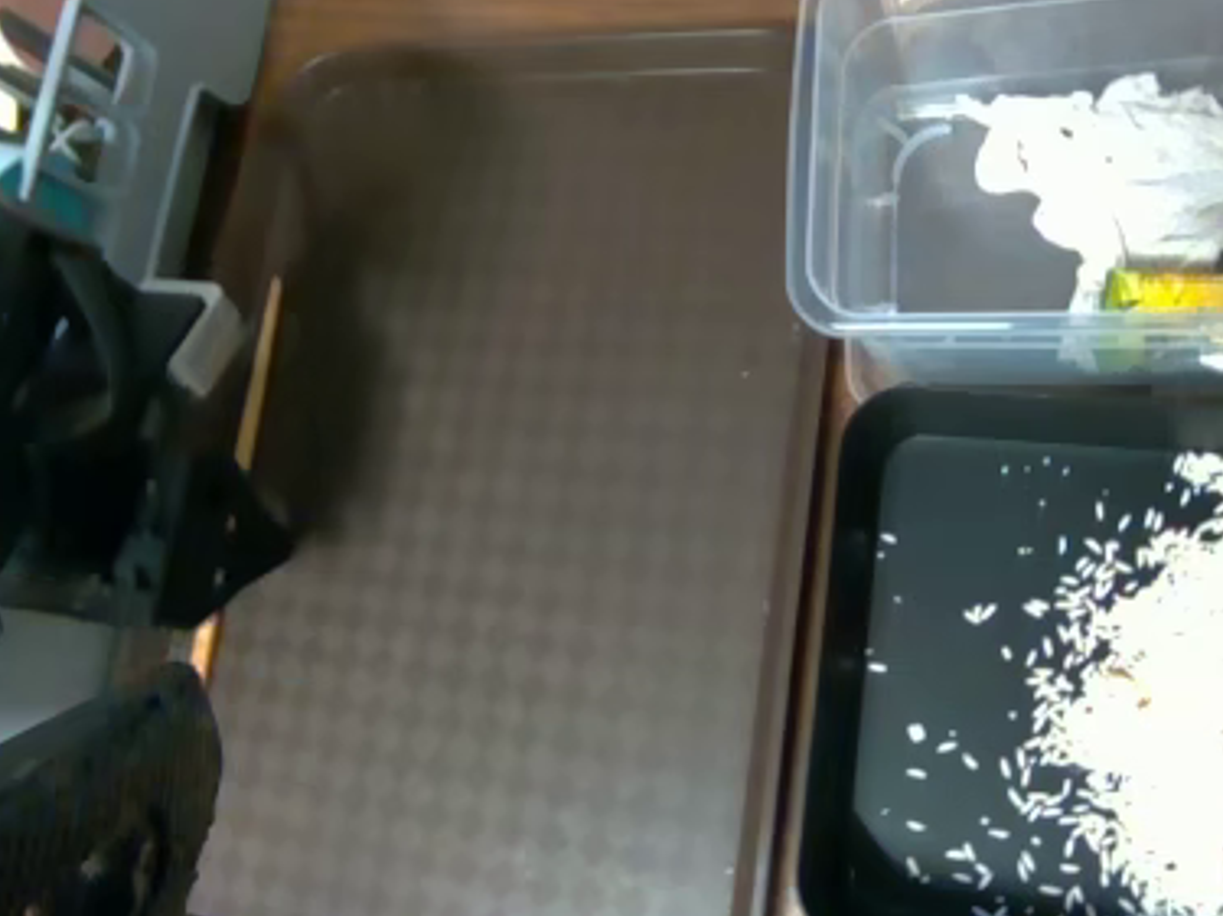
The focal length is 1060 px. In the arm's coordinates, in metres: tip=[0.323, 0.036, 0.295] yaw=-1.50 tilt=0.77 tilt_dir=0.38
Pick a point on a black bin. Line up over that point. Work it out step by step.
Black bin: at (996, 643)
Going straight down, the gripper lands at: (975, 714)
Error right in the image: about 0.009 m
Error up in the image: about 0.023 m
Image right, in the arm's axes = (cos(yaw), sin(yaw)) = (cos(-1.50), sin(-1.50)) = (0.071, -0.997)
Image up, in the arm's axes = (-sin(yaw), cos(yaw)) = (0.997, 0.071)
Move = error right * image right + error up * image up = 0.009 * (0.071, -0.997) + 0.023 * (0.997, 0.071) = (0.024, -0.007) m
Goal = tip + move = (0.323, 0.036) + (0.024, -0.007) = (0.347, 0.029) m
Distance to move = sqrt(0.024^2 + (-0.007)^2) = 0.025 m
Lined up already (within 0.02 m)? 0.025 >= 0.02, so no
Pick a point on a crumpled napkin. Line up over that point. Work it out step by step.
Crumpled napkin: at (1192, 158)
Going straight down, the gripper lands at: (975, 714)
Error right in the image: about 0.090 m
Error up in the image: about 0.189 m
Image right, in the arm's axes = (cos(yaw), sin(yaw)) = (cos(-1.50), sin(-1.50)) = (0.071, -0.997)
Image up, in the arm's axes = (-sin(yaw), cos(yaw)) = (0.997, 0.071)
Move = error right * image right + error up * image up = 0.090 * (0.071, -0.997) + 0.189 * (0.997, 0.071) = (0.195, -0.076) m
Goal = tip + move = (0.323, 0.036) + (0.195, -0.076) = (0.518, -0.040) m
Distance to move = sqrt(0.195^2 + (-0.076)^2) = 0.209 m
Lined up already (within 0.02 m)? 0.209 >= 0.02, so no
